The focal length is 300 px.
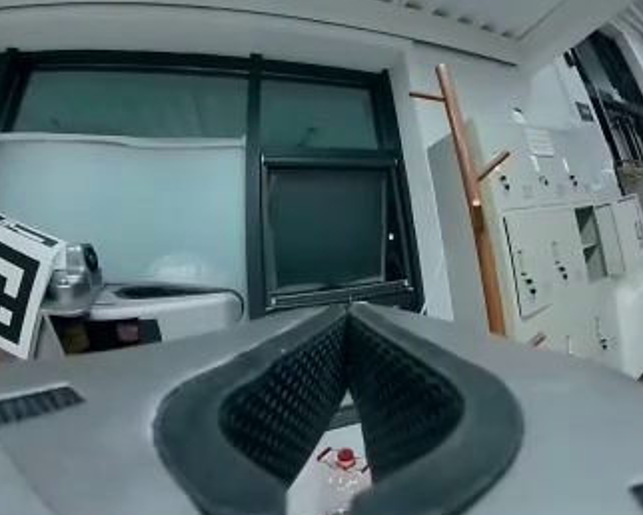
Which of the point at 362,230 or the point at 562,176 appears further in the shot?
the point at 362,230

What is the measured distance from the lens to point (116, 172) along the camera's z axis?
145.9 centimetres

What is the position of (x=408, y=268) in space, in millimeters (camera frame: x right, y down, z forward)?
(513, 78, 1796)

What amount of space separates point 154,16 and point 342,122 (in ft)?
4.46

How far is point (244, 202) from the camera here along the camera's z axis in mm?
1622

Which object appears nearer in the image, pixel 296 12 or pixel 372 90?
pixel 296 12

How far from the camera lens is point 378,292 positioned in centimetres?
174.2

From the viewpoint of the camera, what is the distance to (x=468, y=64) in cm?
174.9

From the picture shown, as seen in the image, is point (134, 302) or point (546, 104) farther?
point (546, 104)

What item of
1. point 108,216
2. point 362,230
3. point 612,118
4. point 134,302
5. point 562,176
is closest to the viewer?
point 134,302

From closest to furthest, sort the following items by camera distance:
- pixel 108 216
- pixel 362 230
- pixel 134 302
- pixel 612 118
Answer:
pixel 134 302
pixel 108 216
pixel 362 230
pixel 612 118

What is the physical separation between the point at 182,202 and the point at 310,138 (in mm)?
878

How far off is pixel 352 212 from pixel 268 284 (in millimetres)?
670

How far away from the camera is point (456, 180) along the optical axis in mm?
1346

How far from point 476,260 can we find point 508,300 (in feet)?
0.78

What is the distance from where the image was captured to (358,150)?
1.74 metres

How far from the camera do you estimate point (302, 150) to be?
1651 mm

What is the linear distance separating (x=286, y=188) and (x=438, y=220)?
2.904 feet

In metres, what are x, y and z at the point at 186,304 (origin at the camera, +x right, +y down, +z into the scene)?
(-0.092, 0.035, 0.209)

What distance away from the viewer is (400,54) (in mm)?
1630

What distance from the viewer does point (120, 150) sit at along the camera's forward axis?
1.46 meters

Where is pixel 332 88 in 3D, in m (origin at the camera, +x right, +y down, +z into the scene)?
(0.064, -1.178, 1.887)

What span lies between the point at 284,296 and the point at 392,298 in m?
0.61
